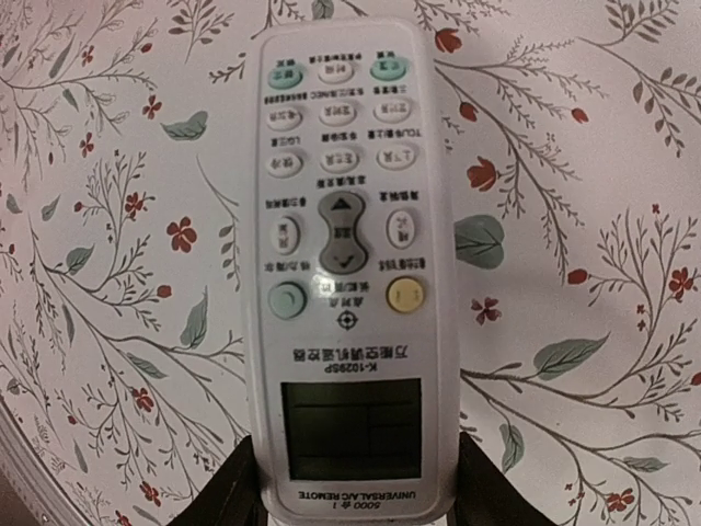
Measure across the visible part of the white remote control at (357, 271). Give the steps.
Real span ≈ 4.6 cm
Edge pixels: (246, 275), (454, 269)
Span in the image = √((454 − 246)² + (275 − 269)²) = 208 px
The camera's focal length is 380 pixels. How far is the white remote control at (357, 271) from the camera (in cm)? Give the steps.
Depth = focal length × real span / span in the image = 380 × 4.6 / 208 = 8.4 cm
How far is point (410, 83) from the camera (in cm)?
8.2
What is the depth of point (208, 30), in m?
0.15
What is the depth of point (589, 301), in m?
0.12
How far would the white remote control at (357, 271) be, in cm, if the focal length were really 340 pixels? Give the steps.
Depth = focal length × real span / span in the image = 340 × 4.6 / 208 = 7.5 cm
